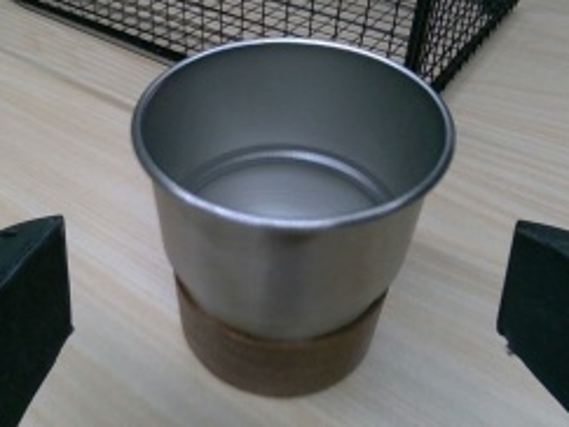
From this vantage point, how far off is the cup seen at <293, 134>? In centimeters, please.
17.6cm.

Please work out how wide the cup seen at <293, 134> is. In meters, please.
0.072m.

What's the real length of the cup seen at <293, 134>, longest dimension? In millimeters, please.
105mm.

